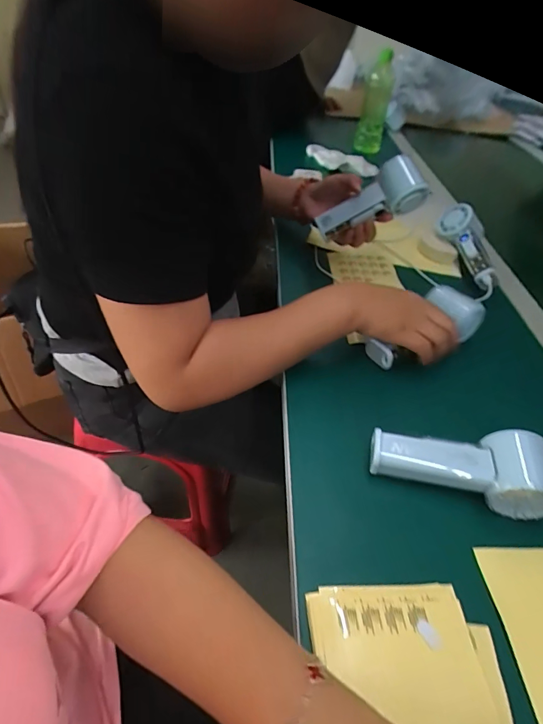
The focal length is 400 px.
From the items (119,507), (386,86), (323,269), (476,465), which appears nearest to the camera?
(119,507)

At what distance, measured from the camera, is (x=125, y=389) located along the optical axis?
565mm

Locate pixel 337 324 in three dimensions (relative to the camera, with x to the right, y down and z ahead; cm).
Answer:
(7.0, -4.0, 41.7)

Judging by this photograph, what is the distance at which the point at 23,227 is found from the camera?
1099 mm

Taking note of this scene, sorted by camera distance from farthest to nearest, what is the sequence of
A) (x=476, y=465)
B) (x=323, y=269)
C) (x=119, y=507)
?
1. (x=323, y=269)
2. (x=476, y=465)
3. (x=119, y=507)

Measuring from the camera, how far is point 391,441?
0.36 meters

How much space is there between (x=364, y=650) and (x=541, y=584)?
0.16 meters

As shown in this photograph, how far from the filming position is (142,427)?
597 millimetres

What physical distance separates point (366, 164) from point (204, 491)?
2.828 ft

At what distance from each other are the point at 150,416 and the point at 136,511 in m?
0.31

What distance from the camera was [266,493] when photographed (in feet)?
3.29

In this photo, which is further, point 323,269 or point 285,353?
point 323,269

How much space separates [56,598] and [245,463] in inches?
15.85

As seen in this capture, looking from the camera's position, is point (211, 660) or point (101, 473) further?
point (101, 473)

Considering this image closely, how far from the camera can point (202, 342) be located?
0.38 meters

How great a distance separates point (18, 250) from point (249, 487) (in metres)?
0.93

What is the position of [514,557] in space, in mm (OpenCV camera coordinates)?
(201, 162, 327)

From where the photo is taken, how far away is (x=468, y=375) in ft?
1.61

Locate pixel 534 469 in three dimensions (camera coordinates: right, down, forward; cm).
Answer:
(21.7, 8.9, 32.6)

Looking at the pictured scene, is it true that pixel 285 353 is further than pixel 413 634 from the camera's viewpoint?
Yes

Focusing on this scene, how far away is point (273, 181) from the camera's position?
0.67 metres

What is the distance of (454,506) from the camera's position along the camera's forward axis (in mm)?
349

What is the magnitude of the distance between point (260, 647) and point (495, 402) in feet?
1.28
